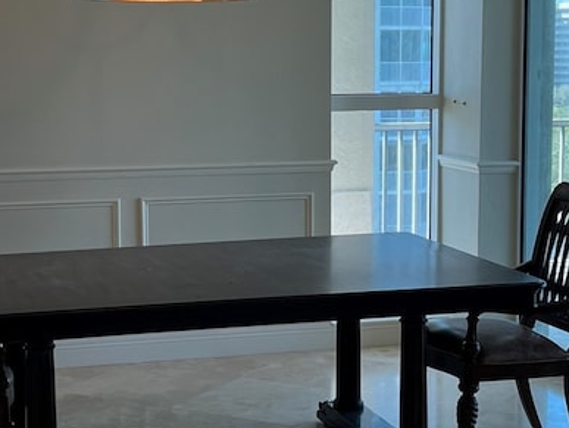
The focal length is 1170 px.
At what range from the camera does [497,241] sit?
558 cm

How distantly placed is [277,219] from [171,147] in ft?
2.02

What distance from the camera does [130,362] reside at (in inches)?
212

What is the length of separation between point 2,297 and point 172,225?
1.98 meters

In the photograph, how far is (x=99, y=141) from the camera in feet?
17.1

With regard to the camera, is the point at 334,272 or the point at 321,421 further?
the point at 321,421

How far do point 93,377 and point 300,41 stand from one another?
70.6 inches

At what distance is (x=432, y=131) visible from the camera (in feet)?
19.2

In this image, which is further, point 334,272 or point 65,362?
point 65,362

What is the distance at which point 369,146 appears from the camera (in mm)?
5727

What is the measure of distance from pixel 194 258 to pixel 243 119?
146 cm

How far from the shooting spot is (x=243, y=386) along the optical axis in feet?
16.6

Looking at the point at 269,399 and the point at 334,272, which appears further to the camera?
the point at 269,399

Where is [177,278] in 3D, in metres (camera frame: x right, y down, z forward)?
(-0.34, 0.21, 3.71)

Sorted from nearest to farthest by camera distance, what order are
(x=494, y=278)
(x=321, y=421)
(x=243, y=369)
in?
(x=494, y=278) → (x=321, y=421) → (x=243, y=369)

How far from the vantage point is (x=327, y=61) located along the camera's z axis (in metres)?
5.46

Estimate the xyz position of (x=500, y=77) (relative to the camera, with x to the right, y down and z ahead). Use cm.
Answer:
(100, -64, 547)

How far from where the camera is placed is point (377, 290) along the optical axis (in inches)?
140

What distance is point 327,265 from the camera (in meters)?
3.95

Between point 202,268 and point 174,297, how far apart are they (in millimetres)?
441

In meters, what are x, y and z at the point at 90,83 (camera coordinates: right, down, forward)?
(-0.86, -0.58, 5.16)

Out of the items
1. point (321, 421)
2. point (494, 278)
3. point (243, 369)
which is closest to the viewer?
point (494, 278)

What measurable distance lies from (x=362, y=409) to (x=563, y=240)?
0.98m
